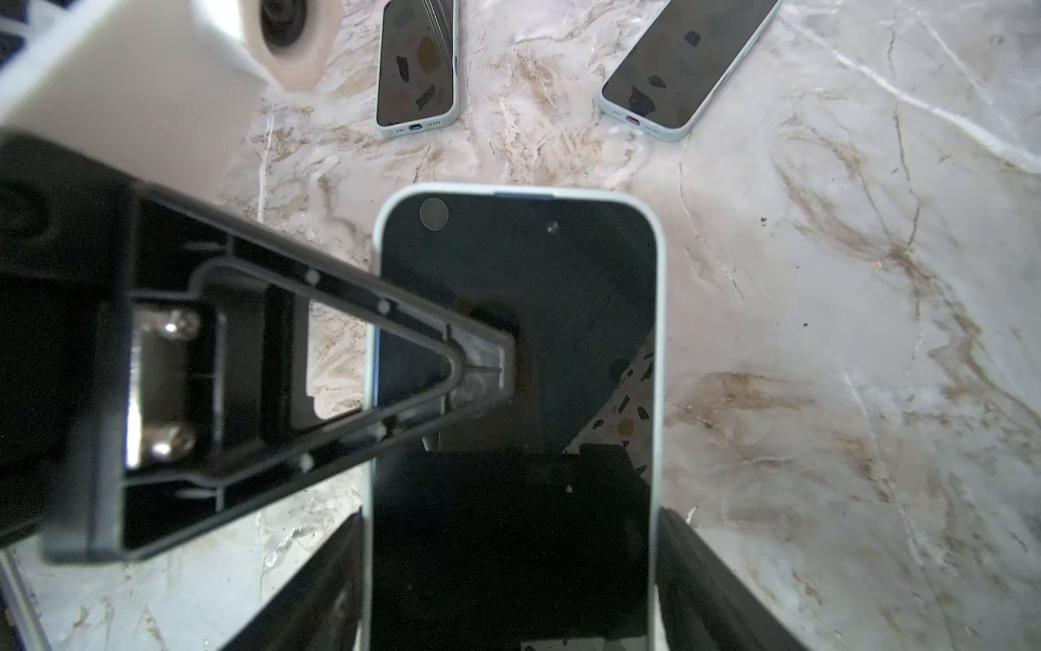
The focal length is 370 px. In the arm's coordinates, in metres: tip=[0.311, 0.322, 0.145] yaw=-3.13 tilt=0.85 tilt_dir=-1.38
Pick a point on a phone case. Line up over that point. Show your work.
Phone case: at (659, 132)
Spot straight below the gripper: (508, 529)
Gap right in the picture ≈ 0.090 m
Gap up in the picture ≈ 0.225 m
Picture right, in the arm's axes = (cos(yaw), sin(yaw)) = (cos(-3.13), sin(-3.13)) = (-1.000, -0.012)
Picture up, in the arm's axes = (-sin(yaw), cos(yaw)) = (0.012, -1.000)
Move = gap right · picture right + gap up · picture up = 0.090 · (-1.000, -0.012) + 0.225 · (0.012, -1.000) = (-0.087, -0.226) m
New position = tip + move = (0.311, 0.322) + (-0.087, -0.226) = (0.224, 0.096) m
Distance to move = √((-0.087)² + (-0.226)²) = 0.242 m
Lined up before moving (within 0.02 m)? 0.242 ≥ 0.02, so no
